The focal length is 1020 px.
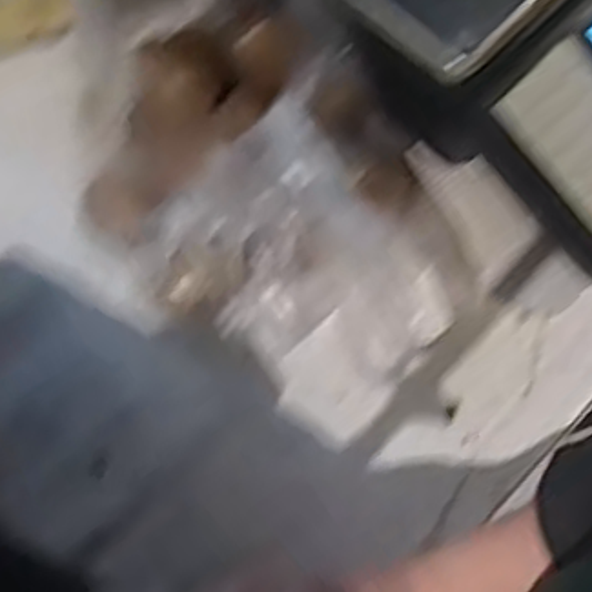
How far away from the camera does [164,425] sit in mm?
720

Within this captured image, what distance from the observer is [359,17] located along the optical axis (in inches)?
24.44

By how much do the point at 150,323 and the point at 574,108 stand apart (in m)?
0.327

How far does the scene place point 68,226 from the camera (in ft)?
2.469

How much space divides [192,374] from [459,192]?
0.749 ft

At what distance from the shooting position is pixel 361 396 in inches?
27.90

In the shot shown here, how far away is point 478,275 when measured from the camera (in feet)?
2.369

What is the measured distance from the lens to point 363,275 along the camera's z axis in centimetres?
65.0

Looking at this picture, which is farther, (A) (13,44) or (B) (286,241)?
(A) (13,44)

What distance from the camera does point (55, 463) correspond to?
0.704 metres

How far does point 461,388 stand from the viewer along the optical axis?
2.277 feet

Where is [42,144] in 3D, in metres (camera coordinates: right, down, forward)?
(-0.181, -0.111, 0.760)

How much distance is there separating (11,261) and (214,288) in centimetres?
15.9

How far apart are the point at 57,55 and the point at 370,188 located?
0.832 ft

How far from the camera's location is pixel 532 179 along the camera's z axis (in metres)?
0.655

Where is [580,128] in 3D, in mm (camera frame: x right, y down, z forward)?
(188, -111, 656)

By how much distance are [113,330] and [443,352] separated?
0.766 feet

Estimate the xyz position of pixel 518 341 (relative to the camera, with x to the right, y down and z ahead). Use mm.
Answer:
(154, 32, 704)

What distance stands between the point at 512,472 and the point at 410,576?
0.187 metres
